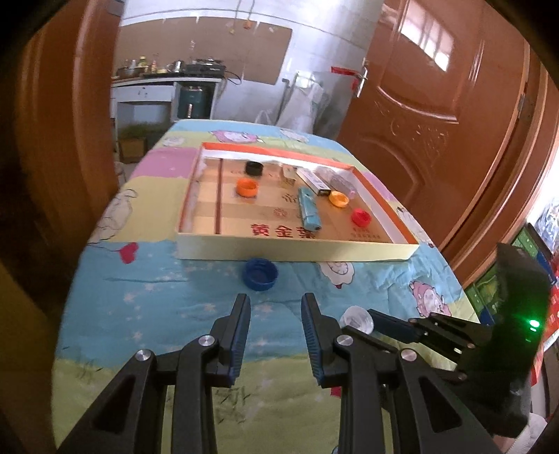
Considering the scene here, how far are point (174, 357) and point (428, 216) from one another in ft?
2.496

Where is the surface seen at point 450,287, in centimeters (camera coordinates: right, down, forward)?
(28.1, 7.1, 26.1)

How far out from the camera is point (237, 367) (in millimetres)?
73

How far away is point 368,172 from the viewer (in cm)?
51.9

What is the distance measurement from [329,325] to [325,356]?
19 millimetres

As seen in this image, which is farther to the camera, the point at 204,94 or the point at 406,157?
the point at 204,94

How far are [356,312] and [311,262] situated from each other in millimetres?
72

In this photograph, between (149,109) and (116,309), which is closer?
(116,309)

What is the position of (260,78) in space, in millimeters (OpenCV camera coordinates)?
(-167, -1563, 1568)

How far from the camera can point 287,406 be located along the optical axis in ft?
0.392

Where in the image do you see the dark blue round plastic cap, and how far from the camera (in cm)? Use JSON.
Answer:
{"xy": [260, 273], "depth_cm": 19.1}

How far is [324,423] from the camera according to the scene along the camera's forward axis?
0.113 meters

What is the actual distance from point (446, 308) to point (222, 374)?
307 millimetres

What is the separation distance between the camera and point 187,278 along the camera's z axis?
0.570 ft

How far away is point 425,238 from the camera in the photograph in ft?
1.139

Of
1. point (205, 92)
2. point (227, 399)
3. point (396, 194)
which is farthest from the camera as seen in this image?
point (205, 92)

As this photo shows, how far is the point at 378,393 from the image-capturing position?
4.9cm

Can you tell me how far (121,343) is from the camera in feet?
0.376
